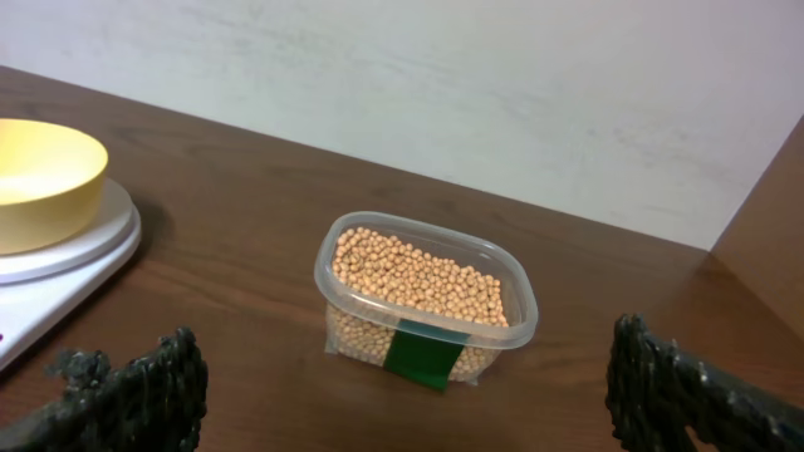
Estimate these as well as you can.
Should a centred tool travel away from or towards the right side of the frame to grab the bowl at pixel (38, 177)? away from
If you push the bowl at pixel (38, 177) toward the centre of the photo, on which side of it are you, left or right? left
